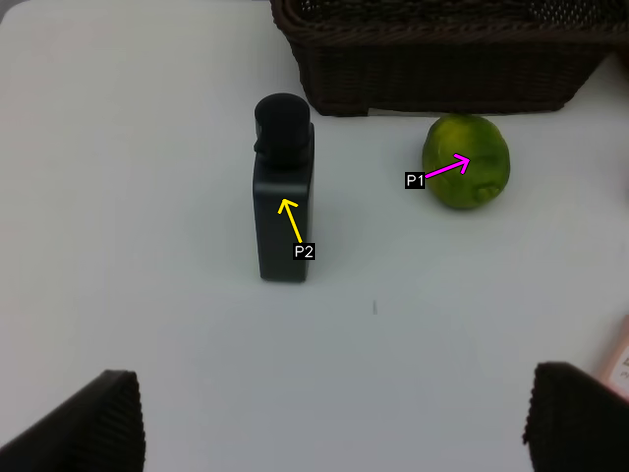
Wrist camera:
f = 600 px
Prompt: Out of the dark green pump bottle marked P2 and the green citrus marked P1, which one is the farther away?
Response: That's the green citrus.

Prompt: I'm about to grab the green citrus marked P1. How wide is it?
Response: About 6.5 centimeters across.

